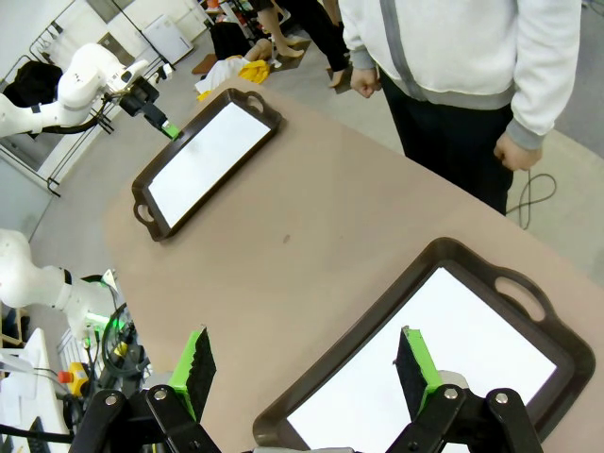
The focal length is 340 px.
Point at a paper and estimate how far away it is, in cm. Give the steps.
Position in the image: (229, 136)
Edge pixels: (158, 206), (250, 115)
Span in pixels = sqrt((250 - 158)^2 + (206 - 115)^2) = 129 px
True span: about 31.2 cm
Distance = focal length * true span / span in pixels = 340 * 31.2 / 129 = 82.2 cm
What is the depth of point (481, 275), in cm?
40.5
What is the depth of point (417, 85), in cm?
55.6
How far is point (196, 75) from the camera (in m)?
3.205
